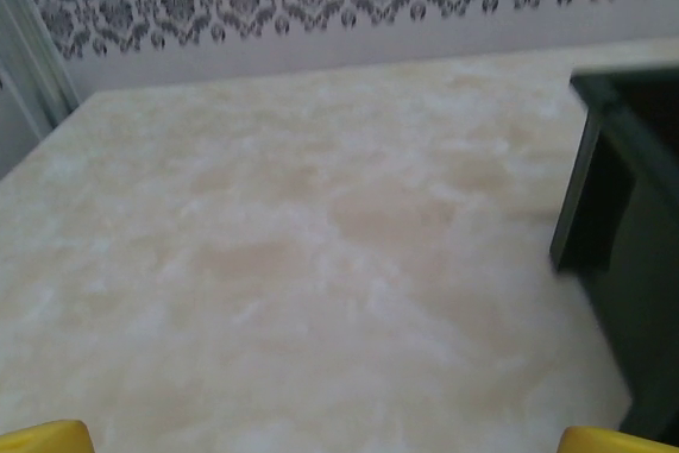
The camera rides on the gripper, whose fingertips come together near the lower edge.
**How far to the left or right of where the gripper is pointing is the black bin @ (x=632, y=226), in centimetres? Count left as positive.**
-10.5

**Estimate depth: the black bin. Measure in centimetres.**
15.8

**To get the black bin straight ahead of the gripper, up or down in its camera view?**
up

